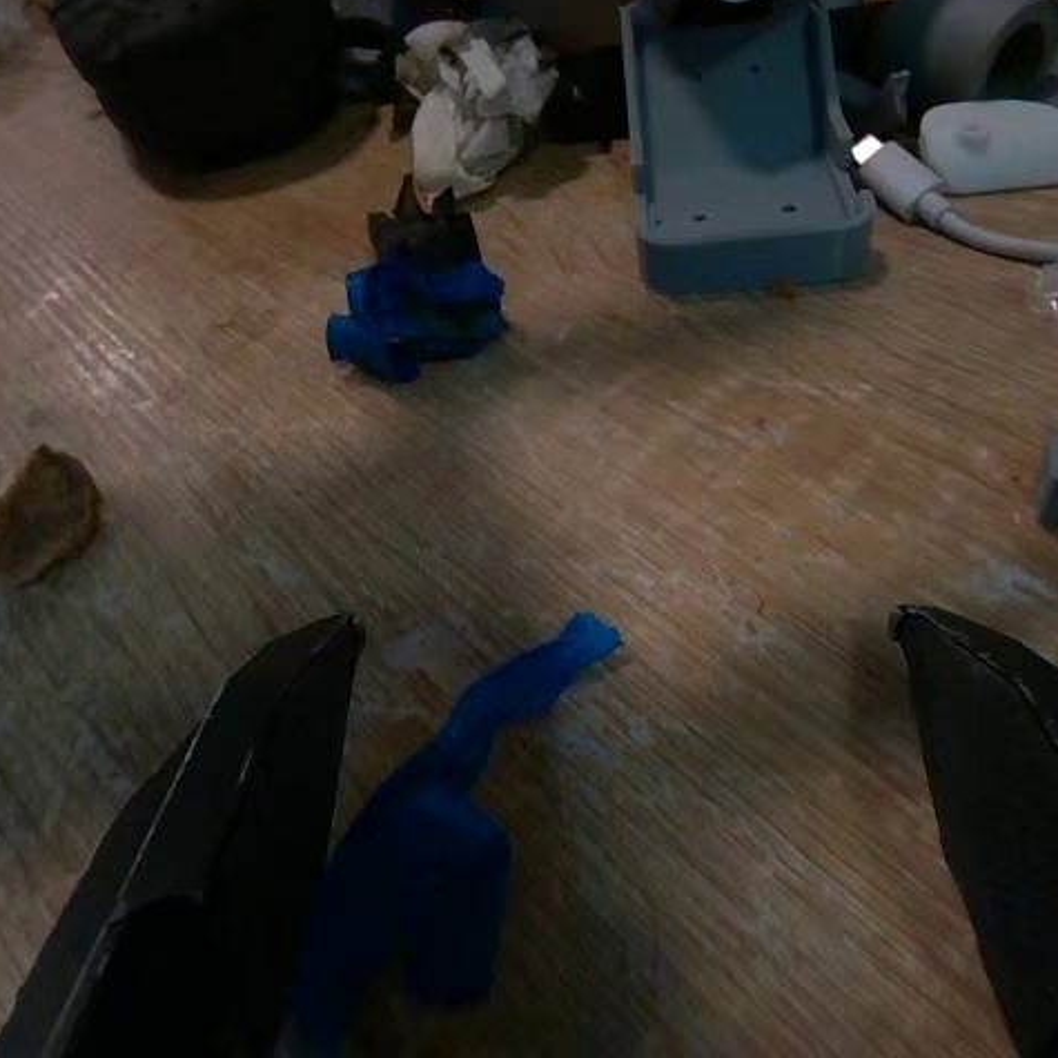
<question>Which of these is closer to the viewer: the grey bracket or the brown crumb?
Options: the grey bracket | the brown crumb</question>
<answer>the brown crumb</answer>
